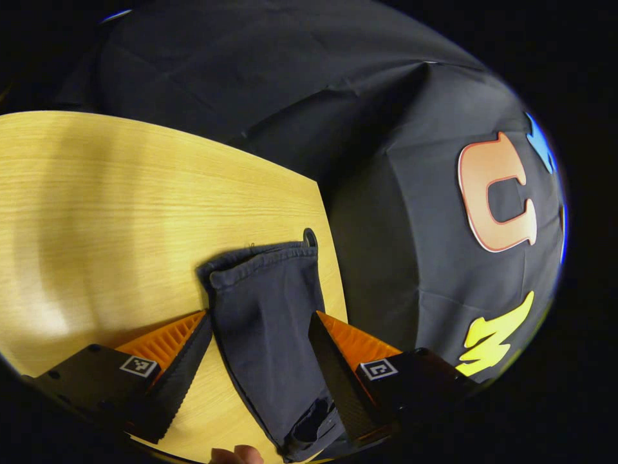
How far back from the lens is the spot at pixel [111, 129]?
8.1 centimetres.
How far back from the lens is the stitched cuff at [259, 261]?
18.8 centimetres.
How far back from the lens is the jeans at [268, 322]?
18.1 centimetres.
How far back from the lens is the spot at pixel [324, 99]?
40.5 centimetres.
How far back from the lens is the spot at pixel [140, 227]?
10.4 centimetres.
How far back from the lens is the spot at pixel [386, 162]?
39.9 centimetres.
